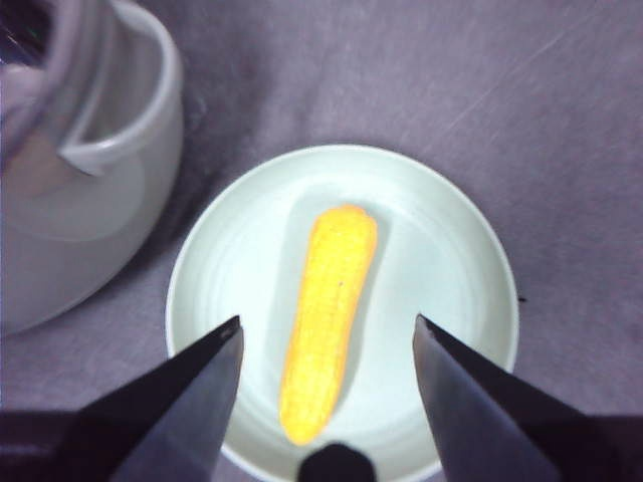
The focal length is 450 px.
**Question:** Check: the pale-green plate at column 453, row 252 lies to the left of the end effector?
**Answer:** No

**Question:** What is the Euclidean distance from the gripper fingertips to the corn at column 328, row 316? Tell me briefly.
**Answer:** About 11.0 cm.

**Question:** In the approach direction, what's the distance between the fingertips and the pale-green plate at column 453, row 252? Tell me briefly.
**Answer:** Looks like 14.2 cm.

